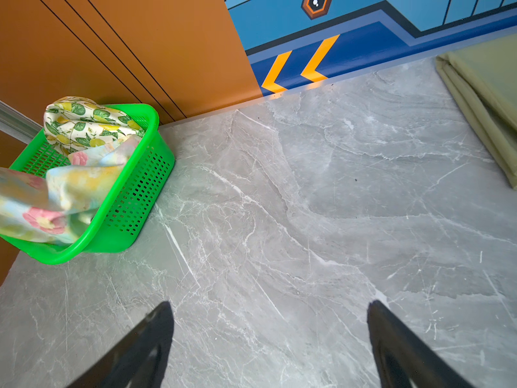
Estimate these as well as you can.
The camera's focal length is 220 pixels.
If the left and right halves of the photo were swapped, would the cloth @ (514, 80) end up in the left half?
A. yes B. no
A
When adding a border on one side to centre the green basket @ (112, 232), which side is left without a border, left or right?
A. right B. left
A
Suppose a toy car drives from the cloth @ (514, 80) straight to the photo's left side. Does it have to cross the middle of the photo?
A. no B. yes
B
